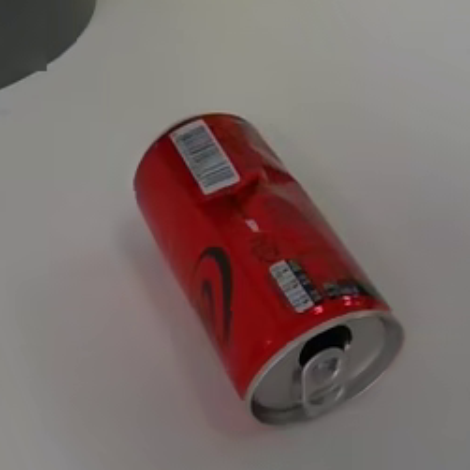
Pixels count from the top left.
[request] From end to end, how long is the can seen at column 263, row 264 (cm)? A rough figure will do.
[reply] approx. 11 centimeters
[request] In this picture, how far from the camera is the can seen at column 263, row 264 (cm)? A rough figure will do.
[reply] approx. 22 centimeters
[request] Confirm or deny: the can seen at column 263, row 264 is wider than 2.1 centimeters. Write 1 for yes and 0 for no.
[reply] 1
